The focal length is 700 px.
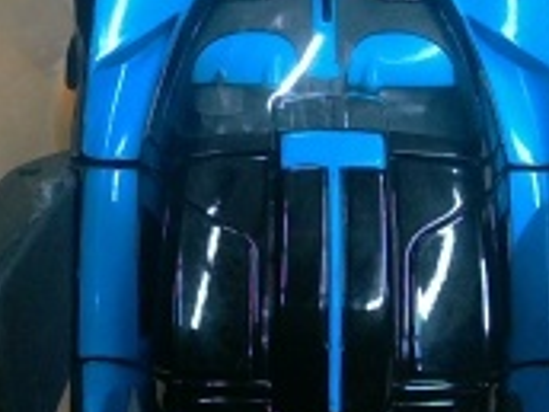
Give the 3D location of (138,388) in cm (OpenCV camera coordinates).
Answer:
(-1.6, 2.2, 8.3)

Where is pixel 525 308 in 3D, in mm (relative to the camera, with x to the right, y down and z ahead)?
(30, 12, 86)

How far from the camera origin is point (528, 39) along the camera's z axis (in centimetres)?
8.5

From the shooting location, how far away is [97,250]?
3.32 inches

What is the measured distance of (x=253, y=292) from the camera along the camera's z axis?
0.265 ft

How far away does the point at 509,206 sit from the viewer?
8.6 cm

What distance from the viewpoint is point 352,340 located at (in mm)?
78

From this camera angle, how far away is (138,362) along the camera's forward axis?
84 millimetres

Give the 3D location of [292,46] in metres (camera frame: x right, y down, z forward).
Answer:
(0.002, -0.020, 0.085)

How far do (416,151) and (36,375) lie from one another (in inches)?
1.99

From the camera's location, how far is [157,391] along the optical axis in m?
0.082

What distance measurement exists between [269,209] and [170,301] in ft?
0.053

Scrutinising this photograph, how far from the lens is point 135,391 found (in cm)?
8.3

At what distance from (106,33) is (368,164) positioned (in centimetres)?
3.6

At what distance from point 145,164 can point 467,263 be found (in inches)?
1.60

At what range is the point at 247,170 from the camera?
0.082 metres

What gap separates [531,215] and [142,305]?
0.049 m
